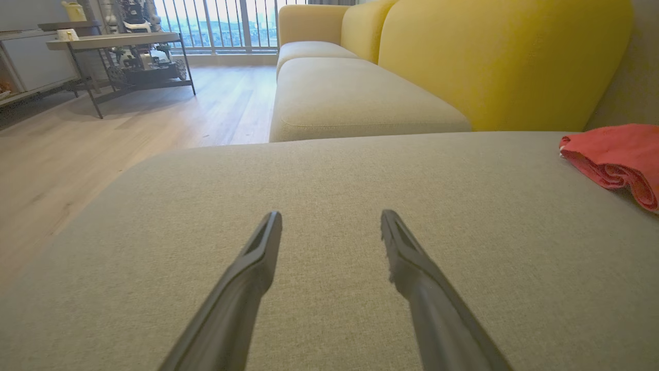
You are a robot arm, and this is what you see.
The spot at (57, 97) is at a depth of 1.991 m.
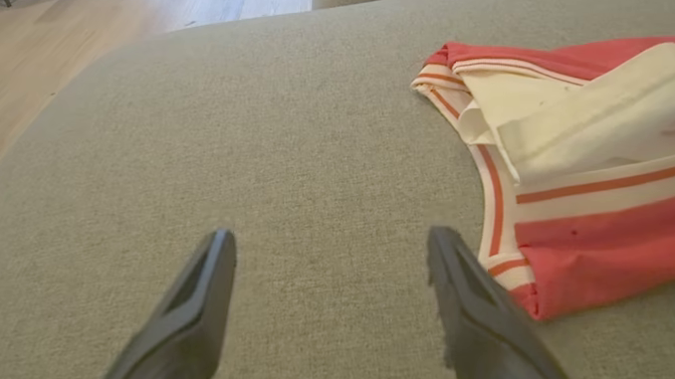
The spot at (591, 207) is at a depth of 0.190 m.
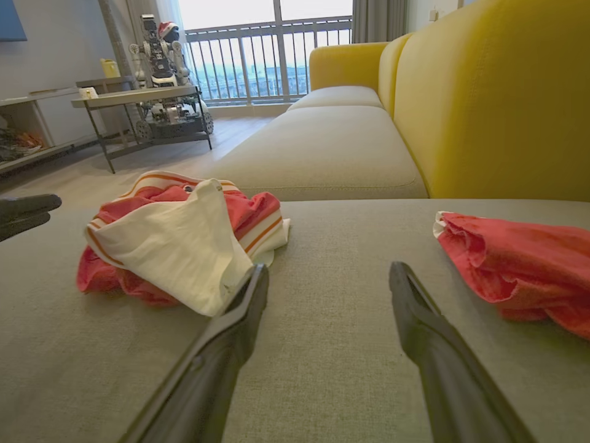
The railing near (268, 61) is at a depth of 3.853 m.
